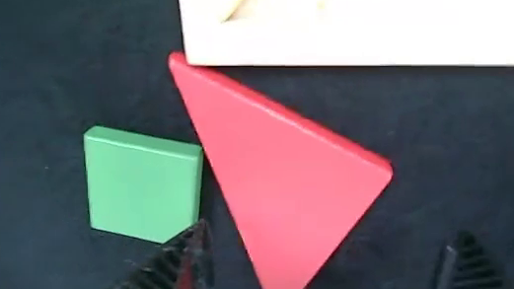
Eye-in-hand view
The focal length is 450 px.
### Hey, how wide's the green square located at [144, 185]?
3.7 cm

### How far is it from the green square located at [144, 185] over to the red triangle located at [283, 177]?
4.4 cm

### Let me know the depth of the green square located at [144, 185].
14.1 cm

